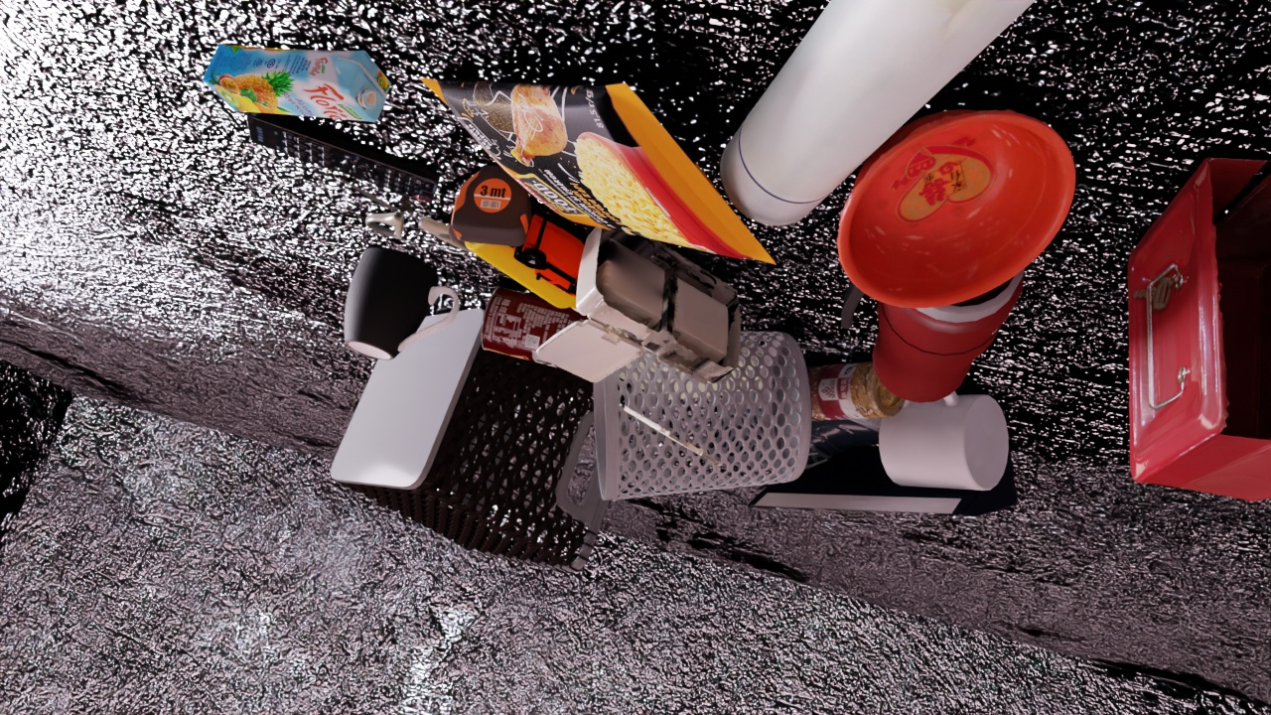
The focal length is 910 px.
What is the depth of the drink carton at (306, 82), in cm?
62.4
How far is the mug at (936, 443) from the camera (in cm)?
89.5
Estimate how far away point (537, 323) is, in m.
0.906
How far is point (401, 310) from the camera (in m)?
0.917
